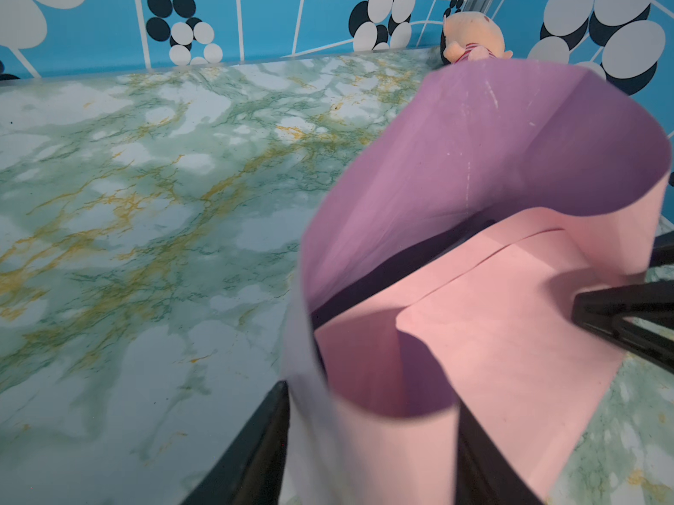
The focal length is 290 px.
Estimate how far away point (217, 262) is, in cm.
23.4
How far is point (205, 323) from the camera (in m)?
0.207
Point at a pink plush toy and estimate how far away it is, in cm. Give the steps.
Pixel: (475, 40)
Edge pixels: (444, 38), (502, 33)
Span in the image = sqrt((502 - 444)**2 + (38 - 33)**2) = 58 px
Physical span ~ 9.2 cm
Depth = focal length * physical span / span in the image = 290 * 9.2 / 58 = 46.0 cm
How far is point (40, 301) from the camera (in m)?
0.189
